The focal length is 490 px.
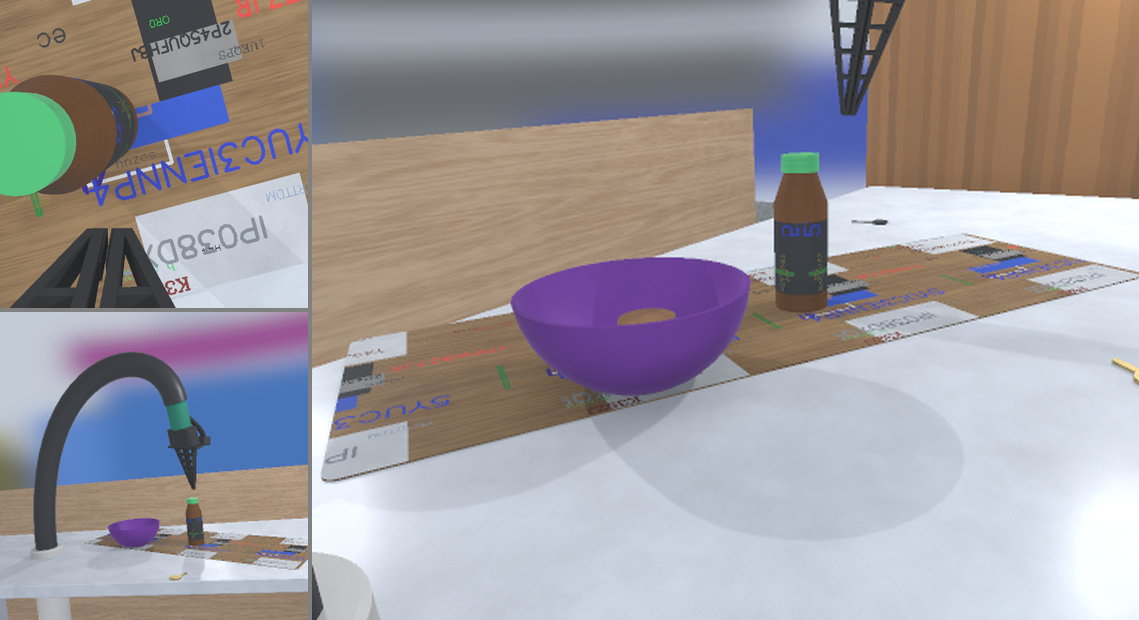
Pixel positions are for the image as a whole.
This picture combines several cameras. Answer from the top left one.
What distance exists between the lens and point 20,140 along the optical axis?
14.1cm

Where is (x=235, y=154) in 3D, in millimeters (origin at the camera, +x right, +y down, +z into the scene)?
(44, 0, 260)

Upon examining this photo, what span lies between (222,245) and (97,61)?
12.0cm

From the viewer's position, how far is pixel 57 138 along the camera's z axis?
0.459ft

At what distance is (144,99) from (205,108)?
33mm

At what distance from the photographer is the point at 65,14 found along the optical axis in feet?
0.85

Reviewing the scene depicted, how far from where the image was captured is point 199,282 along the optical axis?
0.27 meters

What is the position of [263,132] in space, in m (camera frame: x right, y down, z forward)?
(0.058, -0.012, 0.258)

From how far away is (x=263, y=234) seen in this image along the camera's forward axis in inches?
10.39

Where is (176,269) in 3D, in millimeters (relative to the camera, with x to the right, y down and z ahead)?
(13, 64, 270)

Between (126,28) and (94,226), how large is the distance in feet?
0.35

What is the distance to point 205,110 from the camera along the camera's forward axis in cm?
25.9

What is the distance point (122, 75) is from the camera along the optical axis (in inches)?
10.27

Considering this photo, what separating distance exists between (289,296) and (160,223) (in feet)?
0.27

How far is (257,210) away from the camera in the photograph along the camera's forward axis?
0.26 metres

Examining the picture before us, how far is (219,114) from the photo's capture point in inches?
10.19
